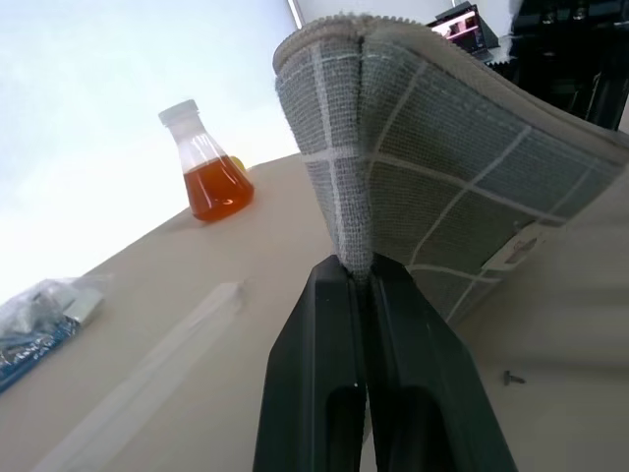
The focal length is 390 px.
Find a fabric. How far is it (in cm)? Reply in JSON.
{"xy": [430, 167], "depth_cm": 10.2}
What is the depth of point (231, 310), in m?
0.288
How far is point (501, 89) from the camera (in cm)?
9.5
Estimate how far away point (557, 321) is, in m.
0.153
